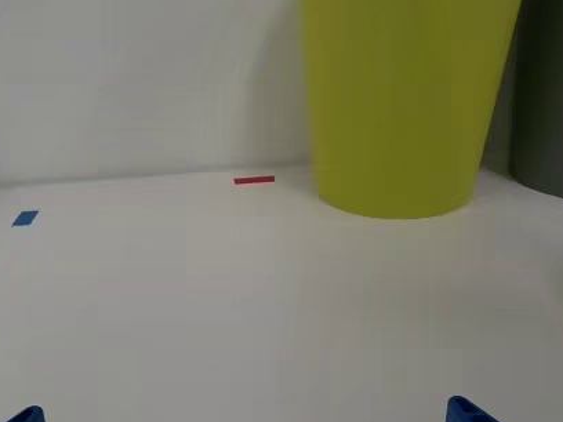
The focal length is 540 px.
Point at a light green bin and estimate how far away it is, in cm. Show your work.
Location: (407, 75)
Endpoints: (306, 85), (504, 69)
Size in pixels = sqrt((504 - 306)**2 + (85 - 69)**2) = 199 px
Real size ~ 17.2 cm
Depth = focal length * real size / size in pixels = 540 * 17.2 / 199 = 46.7 cm
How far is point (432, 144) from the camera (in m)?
0.469
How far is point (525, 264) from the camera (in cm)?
42.2
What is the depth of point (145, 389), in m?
0.325
